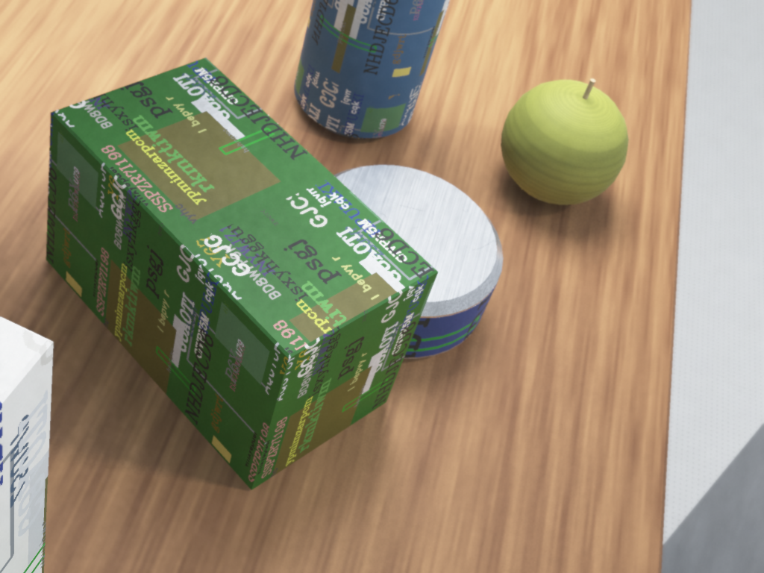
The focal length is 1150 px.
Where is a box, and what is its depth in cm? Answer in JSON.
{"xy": [230, 264], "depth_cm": 37.5}
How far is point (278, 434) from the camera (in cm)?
39.3
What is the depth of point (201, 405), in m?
0.412
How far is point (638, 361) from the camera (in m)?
0.499
